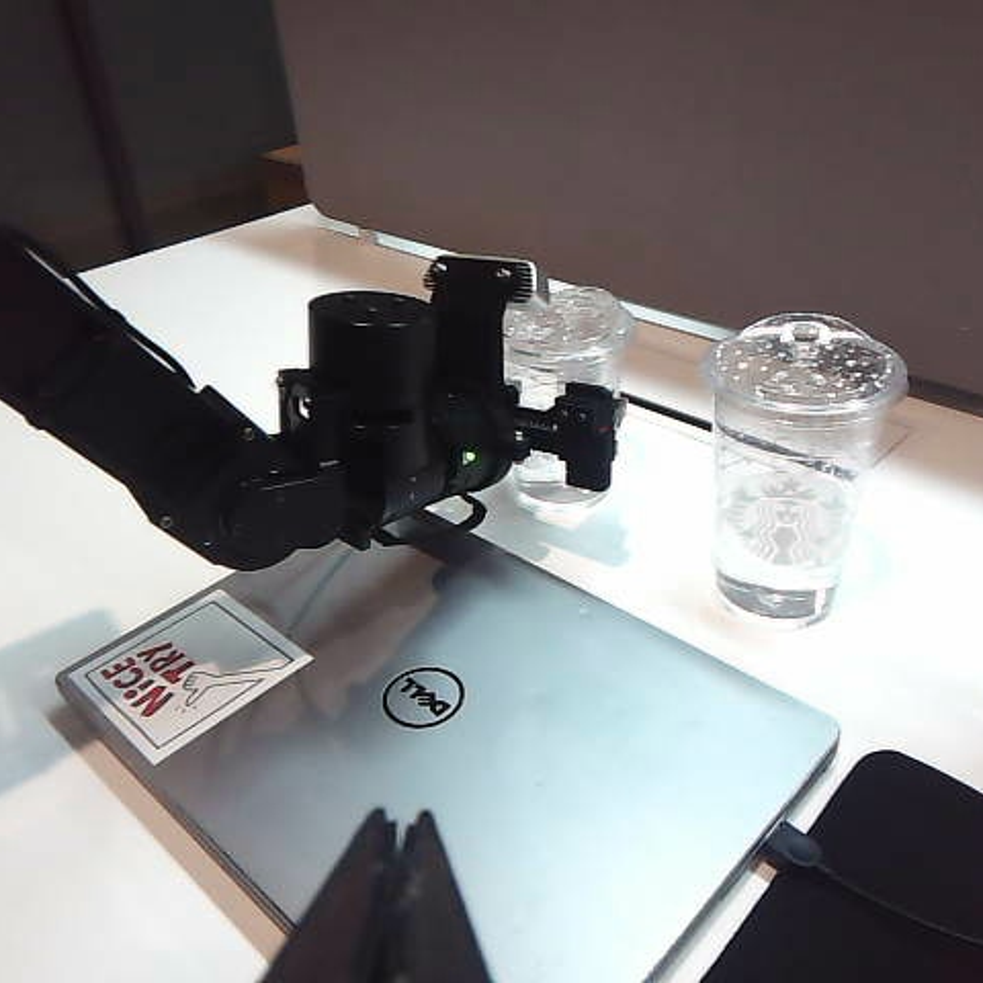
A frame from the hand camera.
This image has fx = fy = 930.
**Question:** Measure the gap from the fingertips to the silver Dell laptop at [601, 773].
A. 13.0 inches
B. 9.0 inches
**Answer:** A

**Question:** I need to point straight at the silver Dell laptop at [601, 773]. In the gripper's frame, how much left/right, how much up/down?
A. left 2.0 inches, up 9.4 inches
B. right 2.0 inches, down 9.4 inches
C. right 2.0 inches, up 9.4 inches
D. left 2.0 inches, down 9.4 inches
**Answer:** B

